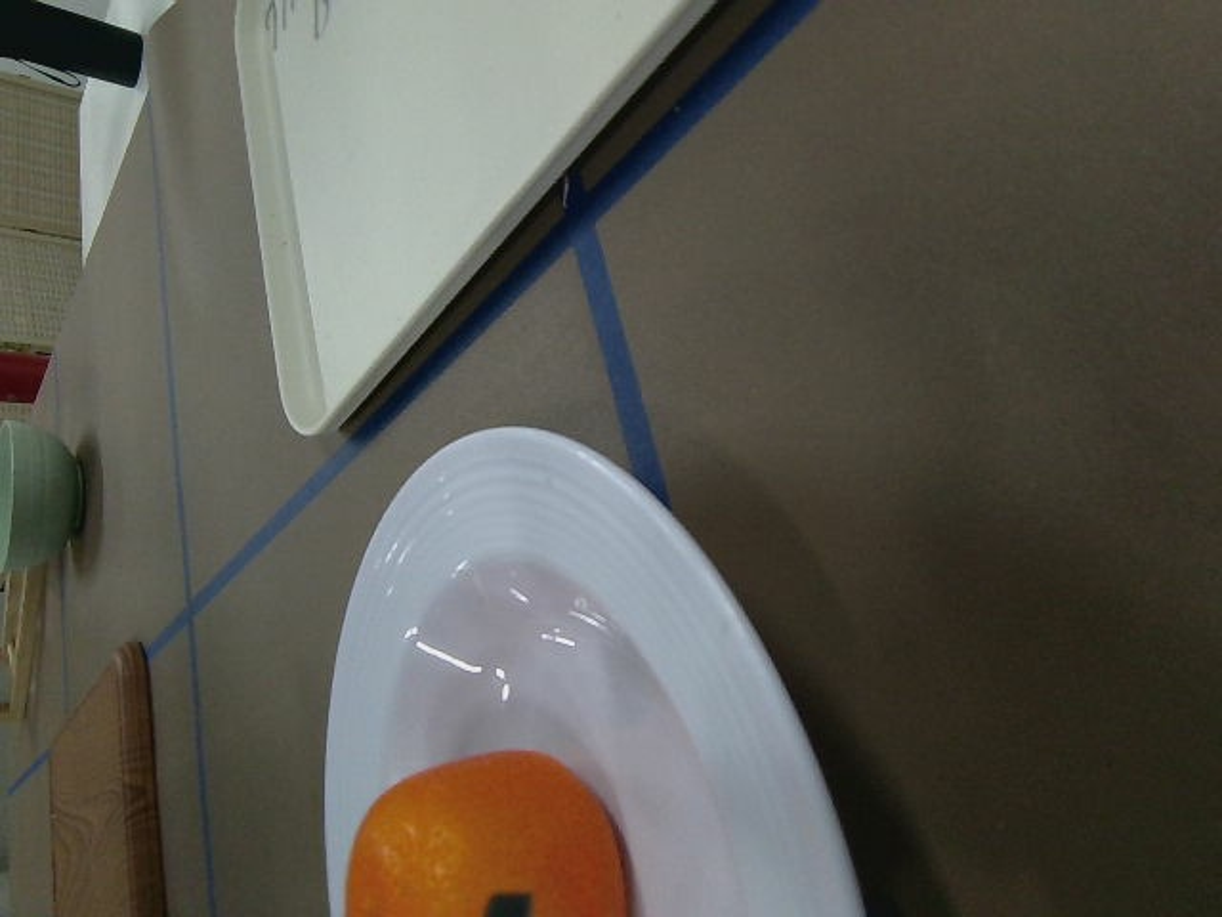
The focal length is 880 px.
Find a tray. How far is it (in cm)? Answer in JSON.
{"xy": [413, 125], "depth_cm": 32.5}
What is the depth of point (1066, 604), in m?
0.15
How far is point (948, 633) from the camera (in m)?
0.16
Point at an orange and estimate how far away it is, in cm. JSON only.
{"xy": [503, 822], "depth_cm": 19.0}
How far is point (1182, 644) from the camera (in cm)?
13.3
